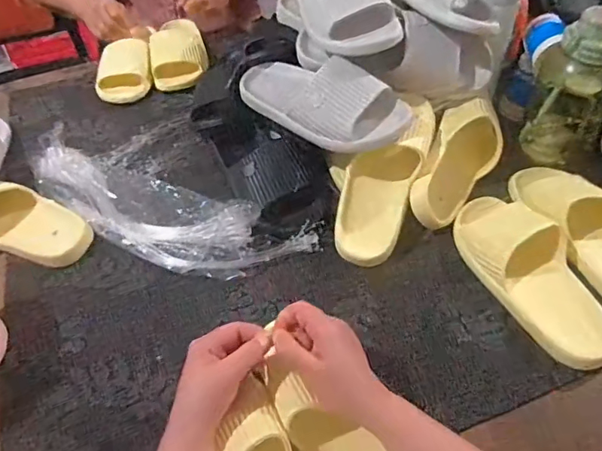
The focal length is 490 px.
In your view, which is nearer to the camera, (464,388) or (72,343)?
(464,388)

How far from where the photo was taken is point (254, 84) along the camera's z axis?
74.2cm

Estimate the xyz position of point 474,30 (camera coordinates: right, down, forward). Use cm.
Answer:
(23.1, -26.0, 65.8)

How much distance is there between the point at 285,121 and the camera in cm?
67.6

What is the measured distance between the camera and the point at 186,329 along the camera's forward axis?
600 mm

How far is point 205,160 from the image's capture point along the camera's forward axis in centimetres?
78.7

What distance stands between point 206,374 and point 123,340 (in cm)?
17.9

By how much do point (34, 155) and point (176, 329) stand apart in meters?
0.393

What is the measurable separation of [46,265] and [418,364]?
495 mm

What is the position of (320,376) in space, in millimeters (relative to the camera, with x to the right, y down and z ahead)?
(19, 141, 459)

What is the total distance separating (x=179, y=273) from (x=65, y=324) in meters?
0.151

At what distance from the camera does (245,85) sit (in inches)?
29.33

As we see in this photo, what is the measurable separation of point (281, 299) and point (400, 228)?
0.182 meters

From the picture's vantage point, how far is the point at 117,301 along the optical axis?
63.4 centimetres

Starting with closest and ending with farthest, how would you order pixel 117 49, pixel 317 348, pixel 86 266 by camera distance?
pixel 317 348 → pixel 86 266 → pixel 117 49

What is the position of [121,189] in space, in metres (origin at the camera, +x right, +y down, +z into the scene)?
(-0.270, -0.054, 0.744)

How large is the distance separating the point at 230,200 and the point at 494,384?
16.36 inches

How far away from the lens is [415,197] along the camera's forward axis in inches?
25.15

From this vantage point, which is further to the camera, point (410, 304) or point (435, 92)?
point (435, 92)

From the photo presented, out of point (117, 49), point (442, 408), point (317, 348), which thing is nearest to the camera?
point (317, 348)

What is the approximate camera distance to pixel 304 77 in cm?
71.8

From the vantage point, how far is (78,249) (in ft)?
2.210

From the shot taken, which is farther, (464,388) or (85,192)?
(85,192)
